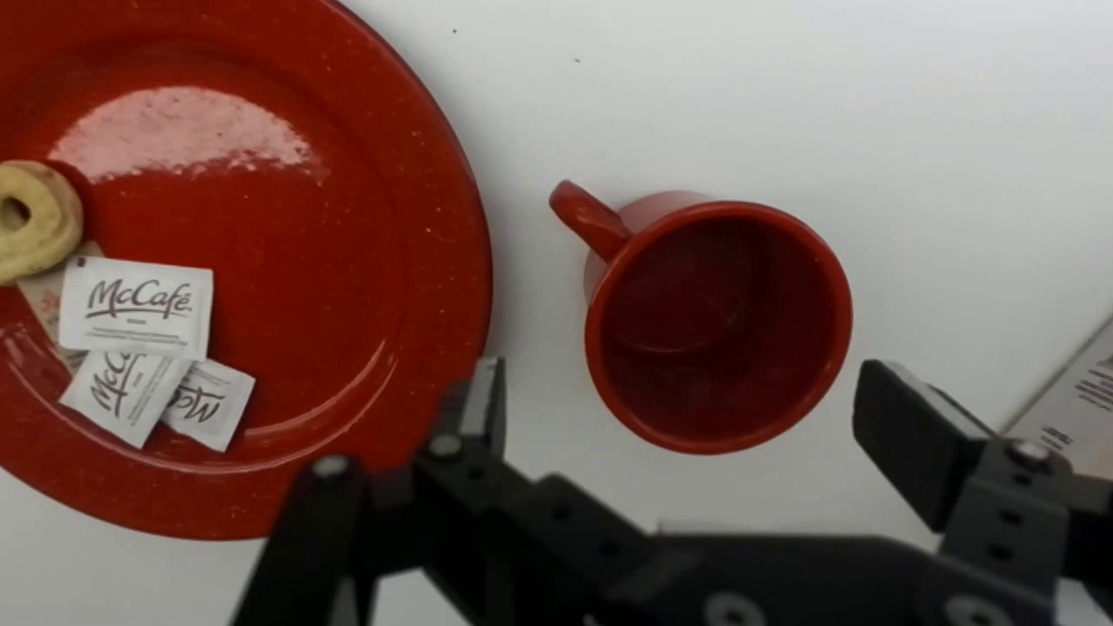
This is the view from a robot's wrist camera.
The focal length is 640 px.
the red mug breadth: 91 mm
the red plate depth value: 270 mm
